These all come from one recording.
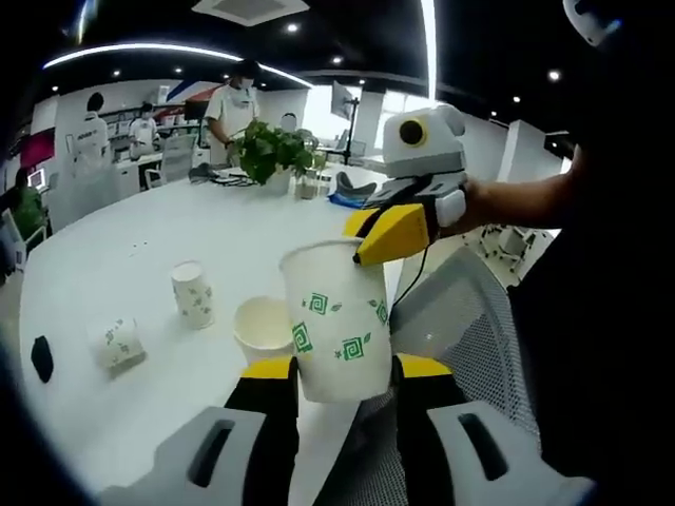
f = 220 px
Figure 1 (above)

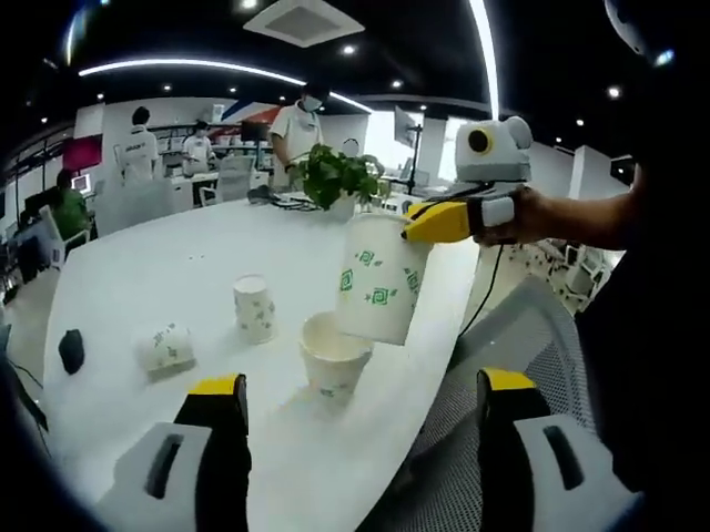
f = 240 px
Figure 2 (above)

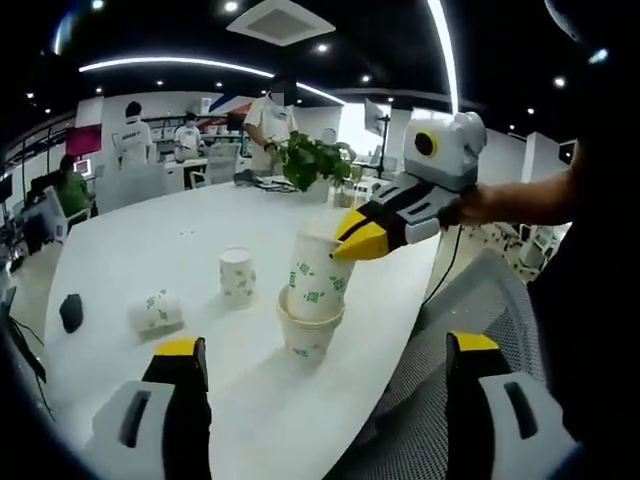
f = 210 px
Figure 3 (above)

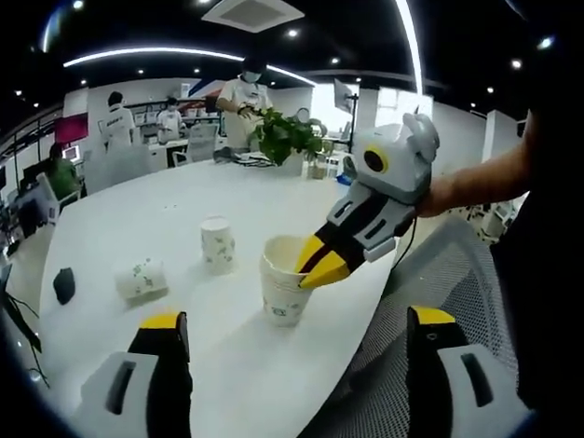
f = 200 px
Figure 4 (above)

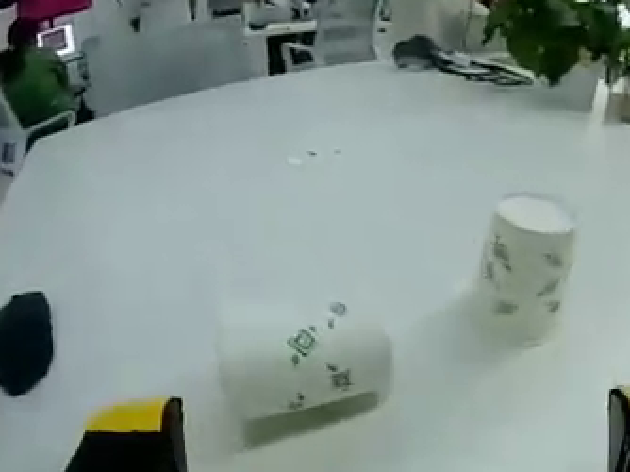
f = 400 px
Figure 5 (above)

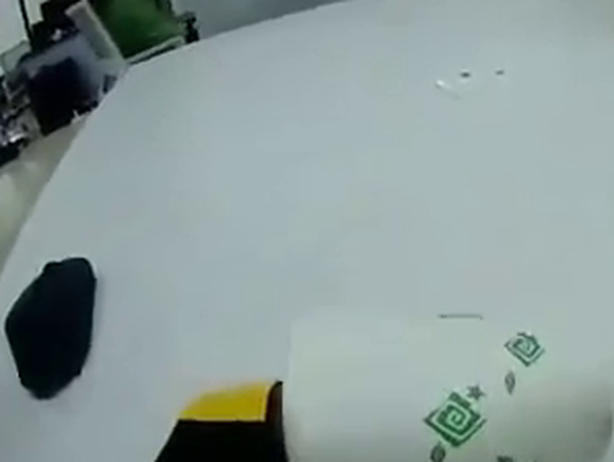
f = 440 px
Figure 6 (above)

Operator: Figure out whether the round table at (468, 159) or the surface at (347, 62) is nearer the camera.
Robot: Out of the surface at (347, 62) and the round table at (468, 159), closest to the camera is the round table at (468, 159).
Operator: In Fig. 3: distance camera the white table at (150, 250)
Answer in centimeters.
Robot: The white table at (150, 250) has a depth from the camera of 41.4 cm.
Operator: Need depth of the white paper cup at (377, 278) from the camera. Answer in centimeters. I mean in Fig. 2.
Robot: The distance from the camera to the white paper cup at (377, 278) is 15.3 cm.
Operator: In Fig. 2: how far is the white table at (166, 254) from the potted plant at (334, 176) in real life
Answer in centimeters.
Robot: The distance from the potted plant at (334, 176) to the white table at (166, 254) is 61.0 cm.
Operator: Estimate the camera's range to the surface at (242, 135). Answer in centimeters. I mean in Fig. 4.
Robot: The surface at (242, 135) lies at roughly 142.9 cm from the camera.
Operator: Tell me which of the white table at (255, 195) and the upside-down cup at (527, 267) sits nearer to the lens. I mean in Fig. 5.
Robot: Of the two, the white table at (255, 195) and the upside-down cup at (527, 267), the one nearest the camera is the upside-down cup.
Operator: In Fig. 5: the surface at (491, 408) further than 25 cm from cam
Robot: no
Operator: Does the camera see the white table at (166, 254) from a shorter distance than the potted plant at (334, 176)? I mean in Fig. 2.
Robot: yes
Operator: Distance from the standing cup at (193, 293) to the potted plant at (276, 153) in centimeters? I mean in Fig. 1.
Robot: The standing cup at (193, 293) lies at a distance from the potted plant at (276, 153) of about 64.8 cm.
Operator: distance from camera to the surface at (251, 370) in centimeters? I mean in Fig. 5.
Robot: From where the picture was taken, the surface at (251, 370) is about 17.8 cm away.
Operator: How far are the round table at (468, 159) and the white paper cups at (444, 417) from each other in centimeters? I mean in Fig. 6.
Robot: The 3D distance between the round table at (468, 159) and the white paper cups at (444, 417) comes to 21.6 cm.
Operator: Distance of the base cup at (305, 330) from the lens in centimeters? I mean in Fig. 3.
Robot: Along the camera's viewing axis, the base cup at (305, 330) is 20.7 cm out.
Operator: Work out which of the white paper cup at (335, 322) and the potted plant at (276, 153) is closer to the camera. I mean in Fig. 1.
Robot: Of the potted plant at (276, 153) and the white paper cup at (335, 322), the one nearer the lens is the white paper cup.
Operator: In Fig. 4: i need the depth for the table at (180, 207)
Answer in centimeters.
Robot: Measured from the camera, the table at (180, 207) is 54.3 cm away.
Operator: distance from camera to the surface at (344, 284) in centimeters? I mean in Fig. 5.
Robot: The surface at (344, 284) sits 30.6 cm from the camera.
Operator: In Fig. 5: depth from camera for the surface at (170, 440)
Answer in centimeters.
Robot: The range from the camera to the surface at (170, 440) is 8.8 cm.
